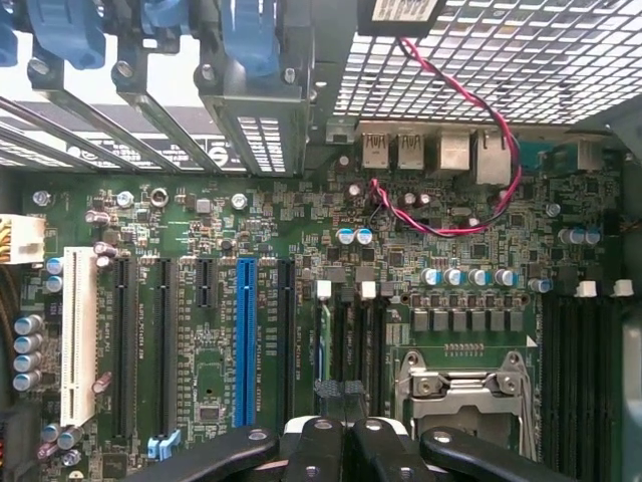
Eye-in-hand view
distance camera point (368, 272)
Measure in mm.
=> 209
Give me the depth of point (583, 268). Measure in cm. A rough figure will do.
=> 22
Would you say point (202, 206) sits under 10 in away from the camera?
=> yes
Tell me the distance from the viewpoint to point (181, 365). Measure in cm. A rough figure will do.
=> 21
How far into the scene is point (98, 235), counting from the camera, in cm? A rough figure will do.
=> 20
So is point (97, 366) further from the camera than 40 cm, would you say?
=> no
